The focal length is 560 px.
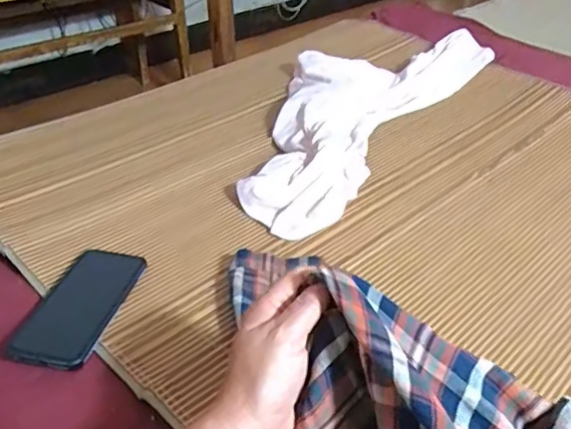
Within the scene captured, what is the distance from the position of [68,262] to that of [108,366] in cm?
18.0

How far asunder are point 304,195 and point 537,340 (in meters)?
0.314

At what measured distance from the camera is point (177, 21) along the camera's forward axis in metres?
1.633

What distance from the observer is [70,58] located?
6.264 feet

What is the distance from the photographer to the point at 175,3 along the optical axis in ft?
5.204

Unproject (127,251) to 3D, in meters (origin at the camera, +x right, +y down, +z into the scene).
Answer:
(-0.187, 0.044, 0.657)

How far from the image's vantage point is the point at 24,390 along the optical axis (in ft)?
1.681

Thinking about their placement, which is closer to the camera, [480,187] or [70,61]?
[480,187]

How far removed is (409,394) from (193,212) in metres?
0.442

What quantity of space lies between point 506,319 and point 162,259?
389 millimetres

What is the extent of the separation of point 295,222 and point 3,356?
1.140 feet

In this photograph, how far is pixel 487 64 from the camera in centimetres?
110.9

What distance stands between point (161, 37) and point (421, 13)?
3.446ft

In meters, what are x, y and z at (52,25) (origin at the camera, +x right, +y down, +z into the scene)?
(-0.726, -0.588, 1.734)

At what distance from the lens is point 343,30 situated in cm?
118.1

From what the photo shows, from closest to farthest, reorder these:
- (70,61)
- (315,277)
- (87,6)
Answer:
(315,277) < (87,6) < (70,61)

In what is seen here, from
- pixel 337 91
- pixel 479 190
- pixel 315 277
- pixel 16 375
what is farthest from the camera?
pixel 337 91

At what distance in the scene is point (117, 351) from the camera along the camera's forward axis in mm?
535

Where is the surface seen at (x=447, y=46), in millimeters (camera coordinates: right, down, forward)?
(330, -341, 1131)

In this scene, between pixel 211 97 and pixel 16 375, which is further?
pixel 211 97

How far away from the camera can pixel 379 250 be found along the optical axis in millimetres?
670

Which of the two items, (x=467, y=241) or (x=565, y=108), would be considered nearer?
(x=467, y=241)

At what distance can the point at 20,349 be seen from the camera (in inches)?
20.55
